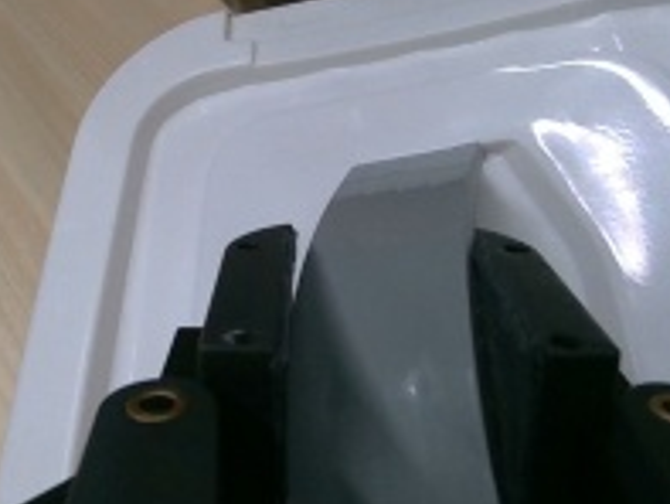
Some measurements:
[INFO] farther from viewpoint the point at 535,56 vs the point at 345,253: point at 535,56
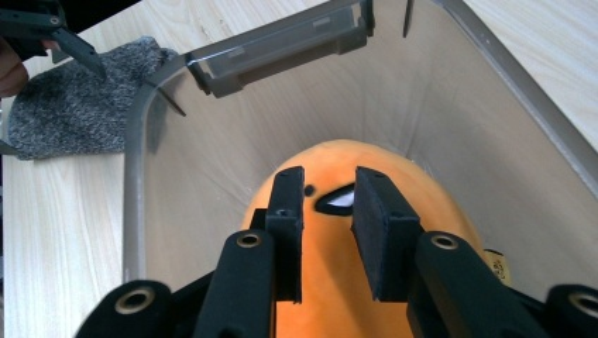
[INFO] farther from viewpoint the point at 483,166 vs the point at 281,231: point at 483,166
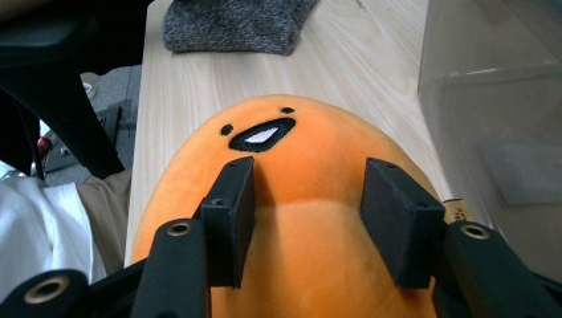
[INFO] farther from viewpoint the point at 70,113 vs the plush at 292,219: point at 70,113
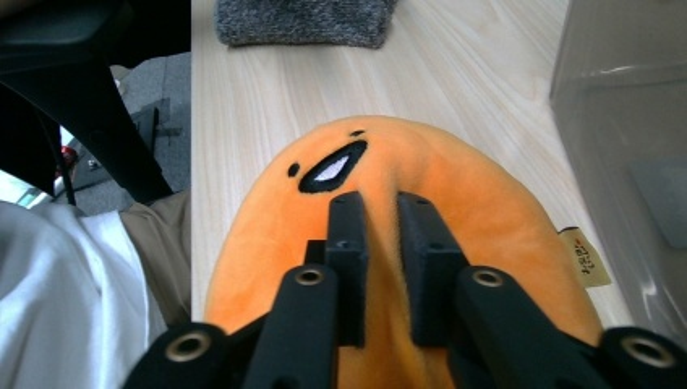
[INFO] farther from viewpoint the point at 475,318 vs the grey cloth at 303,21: grey cloth at 303,21
